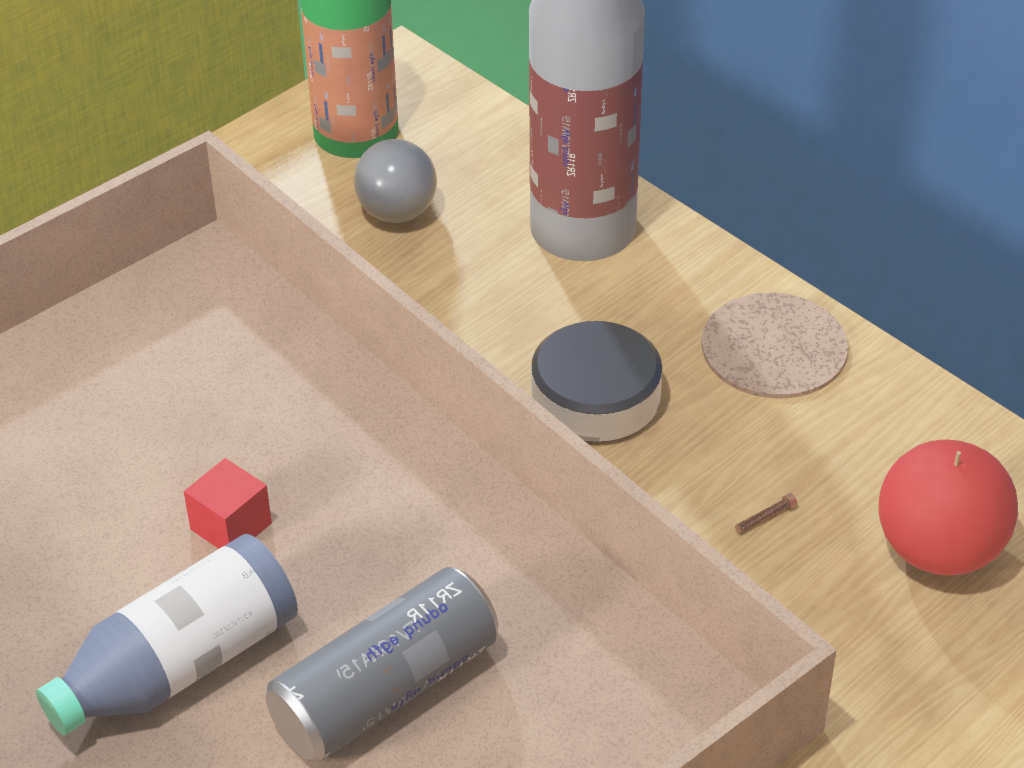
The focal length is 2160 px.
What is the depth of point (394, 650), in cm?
121.4
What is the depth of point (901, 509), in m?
1.279
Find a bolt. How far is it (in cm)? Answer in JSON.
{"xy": [768, 512], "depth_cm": 134.4}
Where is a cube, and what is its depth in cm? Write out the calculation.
Pixel: (227, 504)
Edge pixels: (196, 532), (260, 481)
Apparent size = √((260 − 196)² + (532 − 481)²) = 82 px
True size ≈ 5.3 cm
Distance = focal length × true size / apparent size = 2160 × 5.3 / 82 = 139.6 cm
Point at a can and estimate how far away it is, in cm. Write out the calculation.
Pixel: (598, 379)
Edge pixels: (531, 381), (661, 381)
Apparent size = 661 − 531 = 130 px
True size ≈ 8.4 cm
Distance = focal length × true size / apparent size = 2160 × 8.4 / 130 = 139.6 cm
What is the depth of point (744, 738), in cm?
116.6
